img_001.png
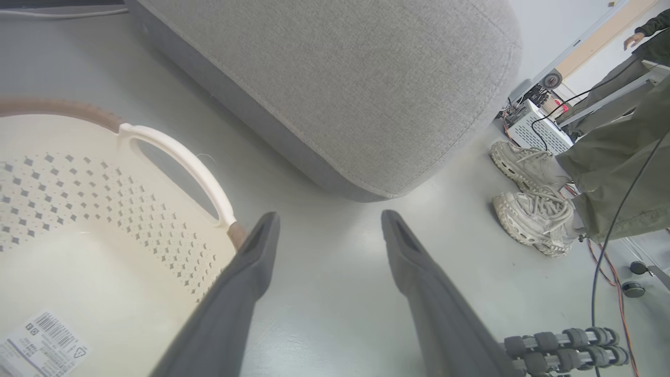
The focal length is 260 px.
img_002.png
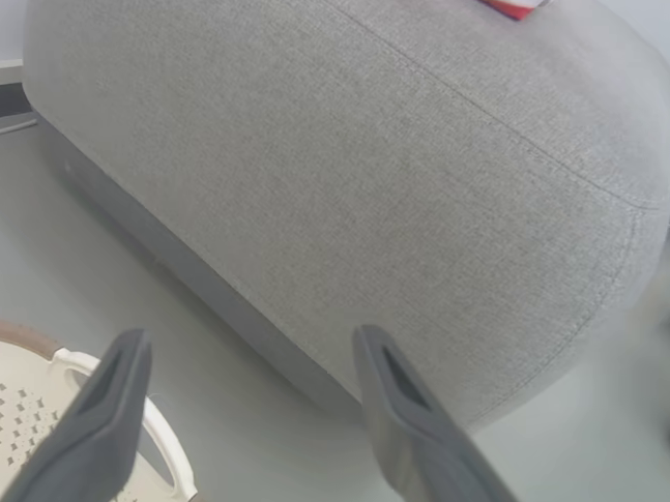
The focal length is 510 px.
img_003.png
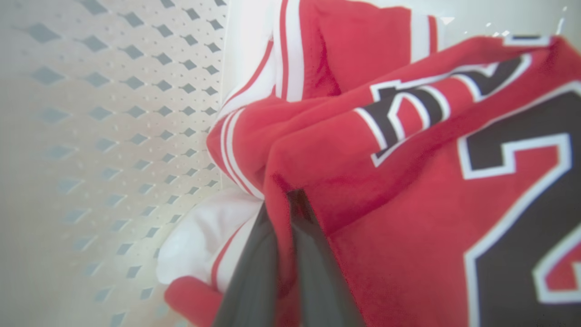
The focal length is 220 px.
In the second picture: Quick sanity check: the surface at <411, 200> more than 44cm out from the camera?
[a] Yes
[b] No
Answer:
b
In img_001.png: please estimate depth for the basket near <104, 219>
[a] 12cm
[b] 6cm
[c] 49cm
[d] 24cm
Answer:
d
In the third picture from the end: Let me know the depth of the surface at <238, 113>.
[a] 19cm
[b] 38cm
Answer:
b
